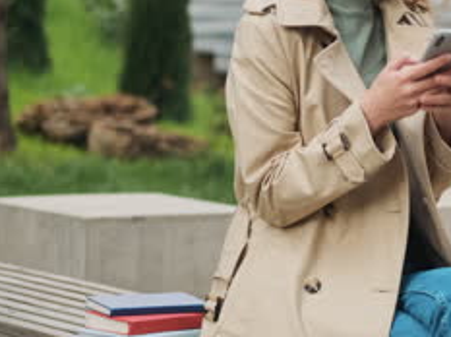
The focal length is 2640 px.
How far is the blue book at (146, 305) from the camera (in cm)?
596.3
